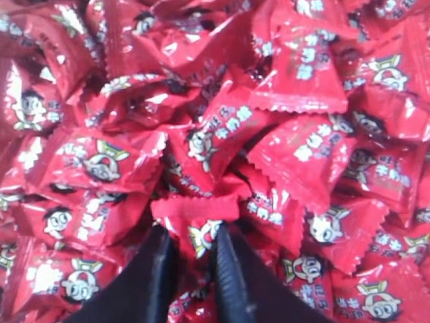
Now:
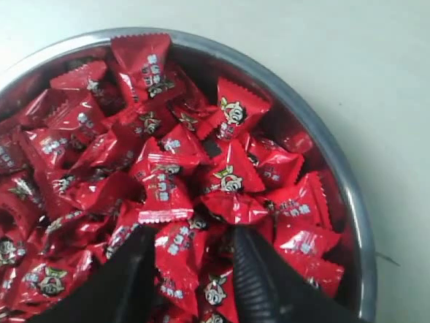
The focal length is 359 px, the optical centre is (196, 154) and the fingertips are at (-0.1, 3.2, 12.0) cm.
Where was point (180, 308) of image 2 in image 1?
[270, 237]
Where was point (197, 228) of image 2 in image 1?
[343, 132]
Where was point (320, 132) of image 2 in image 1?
out of view
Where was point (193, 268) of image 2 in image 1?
[325, 185]
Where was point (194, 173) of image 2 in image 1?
[342, 53]
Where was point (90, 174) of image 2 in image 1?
[181, 20]
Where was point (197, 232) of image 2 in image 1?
[344, 137]
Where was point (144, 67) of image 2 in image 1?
out of view
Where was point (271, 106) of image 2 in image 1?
out of view
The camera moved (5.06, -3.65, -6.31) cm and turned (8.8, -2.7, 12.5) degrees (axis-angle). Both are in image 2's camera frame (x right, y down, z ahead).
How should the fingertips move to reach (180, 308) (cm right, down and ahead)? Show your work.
Same point in image 1: (270, 237)
Lens distortion: small
Corrected for the turn = (270, 237) rotated by (-8.8, 2.7, -12.5) degrees = (315, 277)
Parallax in x = 315 - 180 = 135 px
Pixels from centre = 315 - 196 = 119 px
Depth = (focal length × move right - pixels from centre × move ahead) / parallax = (359 × 5.06 - 119 × (-6.31)) / 135 = (1816.54 - (-750.89)) / 135 = 2567.43 / 135 = 19.0 cm
Right of the camera = (x - centre x) × depth / focal length = (180 - 196) × 19.0 / 359 = -0.8 cm
Down from the camera = (y - centre y) × depth / focal length = (308 - 154) × 19.0 / 359 = 8.2 cm
From the fingertips = (right, down, depth) - fingertips = (-0.8, 8.2, 19.0) - (-0.1, 3.2, 12.0) = (-0.7, 5.0, 7.0) cm
Would closing now pinch that exact spot? no
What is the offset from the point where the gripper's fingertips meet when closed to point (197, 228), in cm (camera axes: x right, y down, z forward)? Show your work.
Same point in image 1: (343, 132)
Lens distortion: small
Corrected for the turn = (343, 132) rotated by (-8.8, 2.7, -12.5) degrees = (360, 153)
Parallax in x = 360 - 197 = 163 px
Pixels from centre = 360 - 196 = 164 px
Depth = (focal length × move right - pixels from centre × move ahead) / parallax = (359 × 5.06 - 164 × (-6.31)) / 163 = (1816.54 - (-1034.84)) / 163 = 2851.38 / 163 = 17.5 cm
Right of the camera = (x - centre x) × depth / focal length = (197 - 196) × 17.5 / 359 = 0.0 cm
Down from the camera = (y - centre y) × depth / focal length = (228 - 154) × 17.5 / 359 = 3.6 cm
From the fingertips = (right, down, depth) - fingertips = (0.0, 3.6, 17.5) - (-0.1, 3.2, 12.0) = (0.1, 0.4, 5.5) cm
Would closing now pinch that exact spot? no
